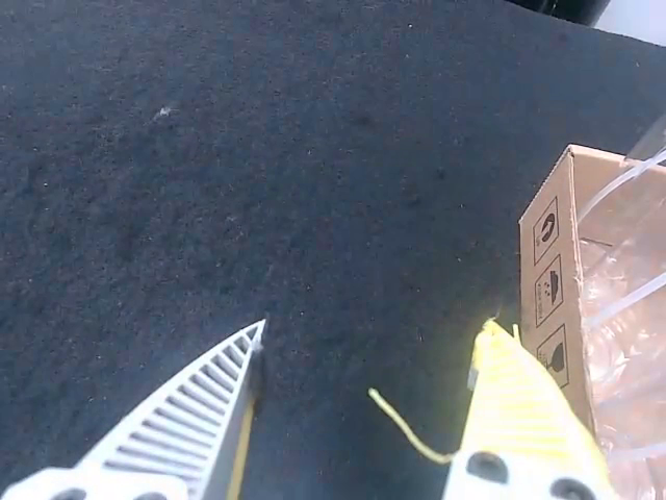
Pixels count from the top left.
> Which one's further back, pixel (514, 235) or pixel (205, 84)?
Pixel (205, 84).
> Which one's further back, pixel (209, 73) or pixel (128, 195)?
Pixel (209, 73).
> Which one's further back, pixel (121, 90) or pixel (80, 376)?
Pixel (121, 90).
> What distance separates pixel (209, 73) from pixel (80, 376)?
7.5 in.
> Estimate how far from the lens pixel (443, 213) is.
9.8 in.
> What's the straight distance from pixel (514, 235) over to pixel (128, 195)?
7.7 in.
